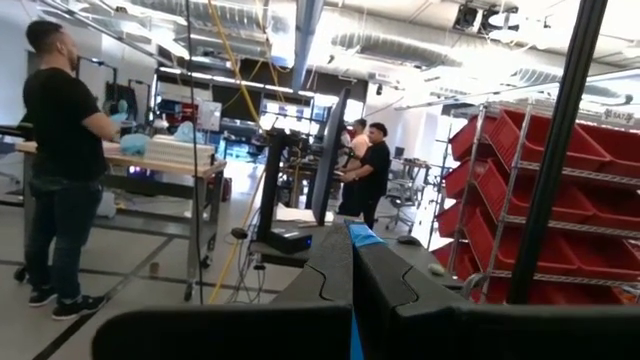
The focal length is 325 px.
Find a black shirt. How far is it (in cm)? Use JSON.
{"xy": [60, 170], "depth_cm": 186.1}
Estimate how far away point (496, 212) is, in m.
2.04
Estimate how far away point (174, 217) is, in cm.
304.8
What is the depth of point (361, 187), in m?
3.67
